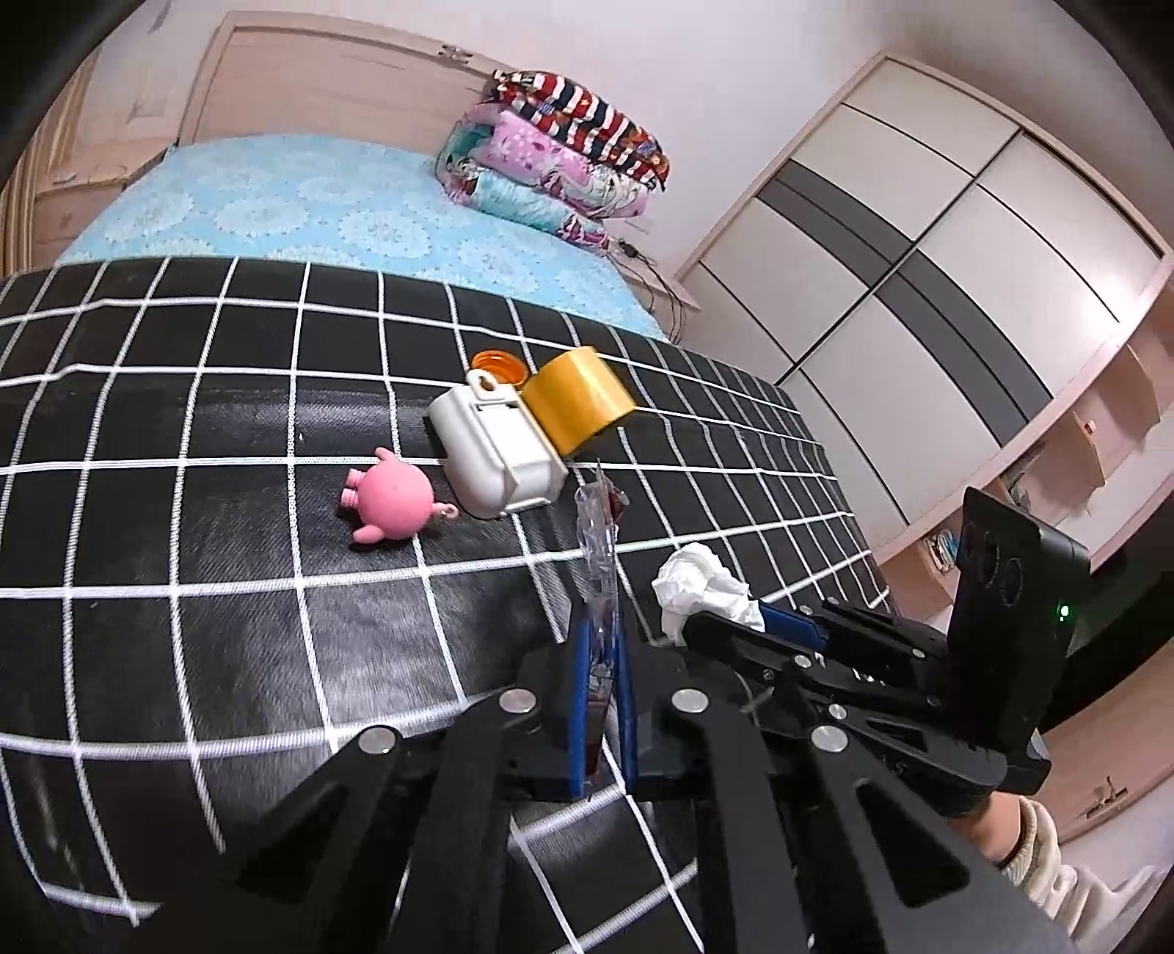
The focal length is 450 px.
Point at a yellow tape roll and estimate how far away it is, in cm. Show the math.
Location: (577, 401)
Edge pixels: (538, 423), (614, 371)
Apparent size = √((614 - 538)² + (423 - 371)²) = 92 px
True size ≈ 4.6 cm
Distance from the camera = focal length · true size / apparent size = 450 · 4.6 / 92 = 22.5 cm
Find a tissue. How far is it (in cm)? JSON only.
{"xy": [698, 580], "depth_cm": 16.8}
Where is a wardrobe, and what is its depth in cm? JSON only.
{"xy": [918, 243], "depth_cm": 127.3}
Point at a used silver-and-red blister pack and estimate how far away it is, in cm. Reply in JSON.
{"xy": [599, 529], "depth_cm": 12.4}
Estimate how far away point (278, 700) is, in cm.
10.3
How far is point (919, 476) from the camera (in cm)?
139.4
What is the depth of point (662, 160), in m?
1.208
